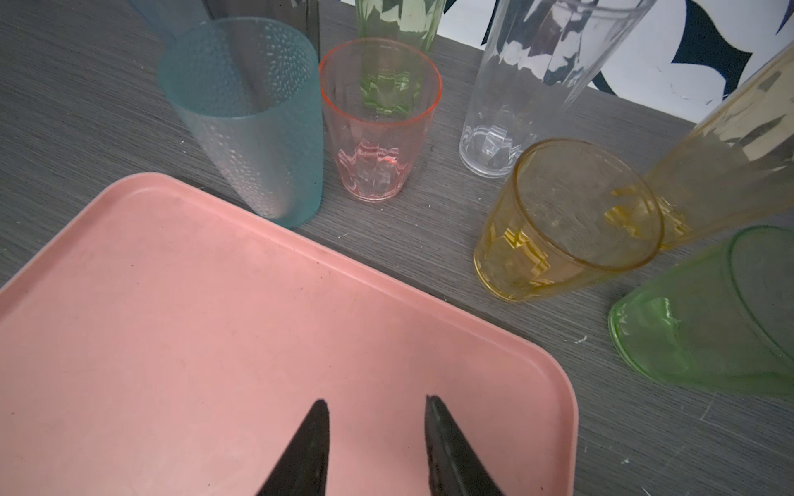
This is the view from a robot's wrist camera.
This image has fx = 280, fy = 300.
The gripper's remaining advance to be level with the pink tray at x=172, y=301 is 105 mm.
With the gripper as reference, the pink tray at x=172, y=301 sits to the left.
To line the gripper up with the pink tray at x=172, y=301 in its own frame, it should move 149 mm left and 35 mm down.
